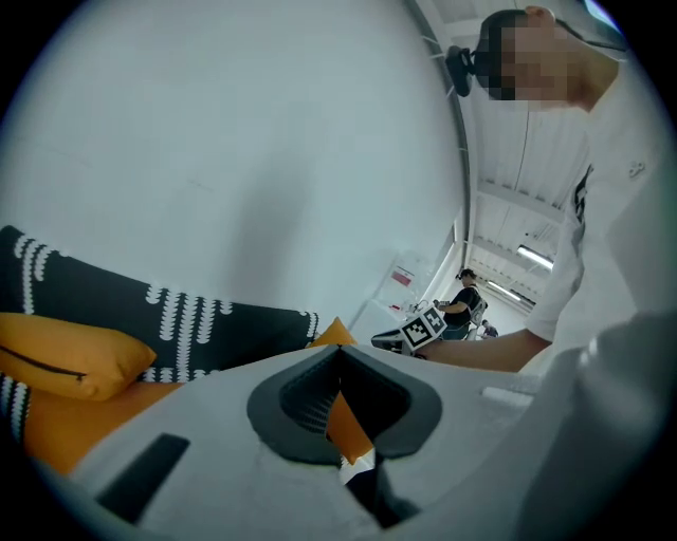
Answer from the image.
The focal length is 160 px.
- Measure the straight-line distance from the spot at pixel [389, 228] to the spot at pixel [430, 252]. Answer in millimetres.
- roughly 1061 millimeters
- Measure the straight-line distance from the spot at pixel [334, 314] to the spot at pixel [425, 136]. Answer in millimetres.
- roughly 1470 millimeters
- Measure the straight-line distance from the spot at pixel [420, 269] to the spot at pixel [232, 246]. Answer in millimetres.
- roughly 1151 millimeters
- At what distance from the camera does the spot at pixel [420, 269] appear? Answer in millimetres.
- roughly 1101 millimeters
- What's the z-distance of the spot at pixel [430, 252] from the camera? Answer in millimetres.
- roughly 1794 millimeters
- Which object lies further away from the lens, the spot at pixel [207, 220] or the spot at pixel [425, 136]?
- the spot at pixel [425, 136]
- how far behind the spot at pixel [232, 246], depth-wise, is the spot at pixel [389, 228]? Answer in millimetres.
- roughly 551 millimeters
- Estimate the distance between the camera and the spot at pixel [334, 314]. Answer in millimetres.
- roughly 1067 millimeters
